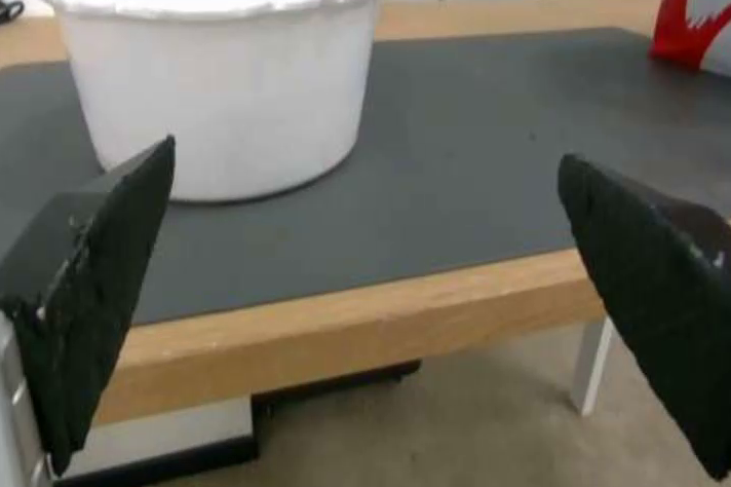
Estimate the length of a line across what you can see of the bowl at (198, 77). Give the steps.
True span ≈ 18.4 cm
Edges: (76, 85), (368, 67)
Span in the image = √((368 − 76)² + (85 − 67)²) = 293 px
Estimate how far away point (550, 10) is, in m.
0.832
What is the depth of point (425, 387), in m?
1.270
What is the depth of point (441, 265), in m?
0.274
